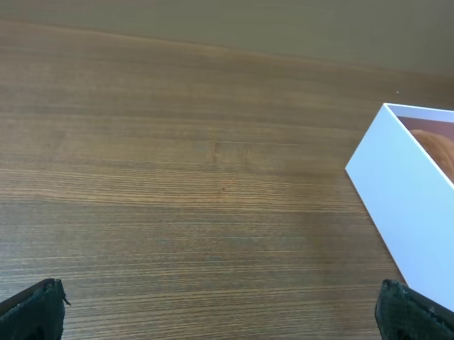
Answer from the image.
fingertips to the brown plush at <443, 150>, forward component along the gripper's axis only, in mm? 198 millimeters
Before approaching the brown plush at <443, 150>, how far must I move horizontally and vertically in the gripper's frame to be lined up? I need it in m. right by 0.197 meters, then down by 0.029 meters
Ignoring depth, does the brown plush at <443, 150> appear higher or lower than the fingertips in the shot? higher
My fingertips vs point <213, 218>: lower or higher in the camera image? lower
